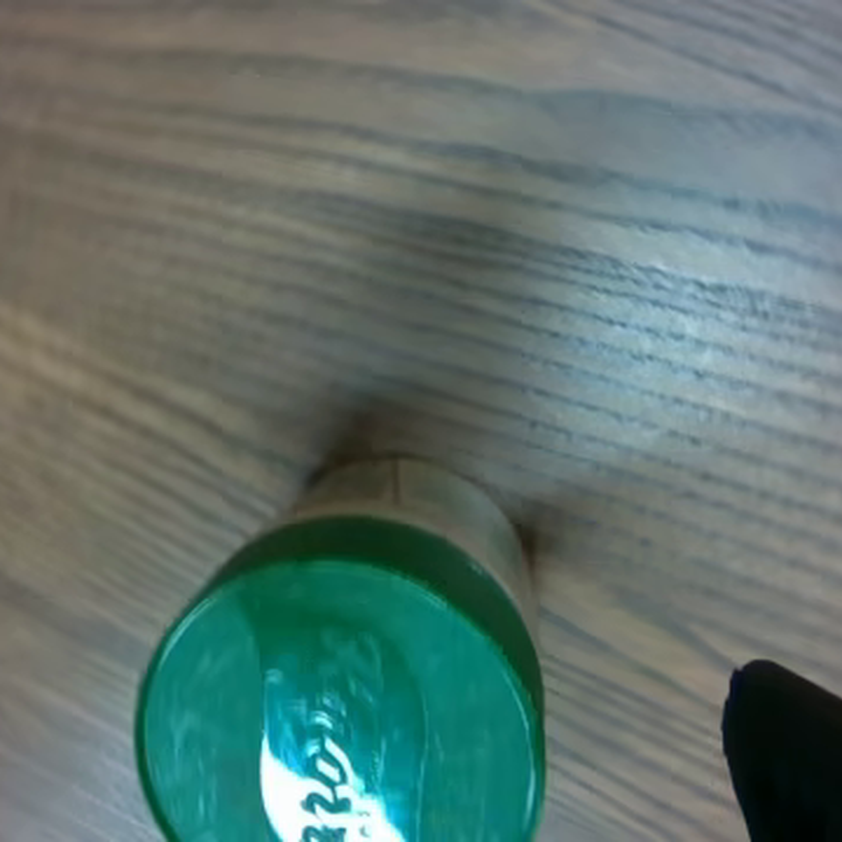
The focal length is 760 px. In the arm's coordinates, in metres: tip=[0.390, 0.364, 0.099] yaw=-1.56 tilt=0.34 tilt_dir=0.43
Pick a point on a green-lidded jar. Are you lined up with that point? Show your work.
Green-lidded jar: at (337, 723)
Where the gripper would land: (382, 636)
Error right in the picture ≈ -0.006 m
Error up in the picture ≈ -0.014 m
Picture right, in the arm's axes = (cos(yaw), sin(yaw)) = (cos(-1.56), sin(-1.56)) = (0.011, -1.000)
Picture up, in the arm's axes = (-sin(yaw), cos(yaw)) = (1.000, 0.011)
Move = error right · picture right + error up · picture up = -0.006 · (0.011, -1.000) + (-0.014) · (1.000, 0.011) = (-0.014, 0.006) m
Target = tip + move = (0.390, 0.364) + (-0.014, 0.006) = (0.376, 0.370) m
Length of the move = √((-0.014)² + 0.006²) = 0.015 m
Lined up (within 0.02 m)? 0.015 < 0.02, so yes
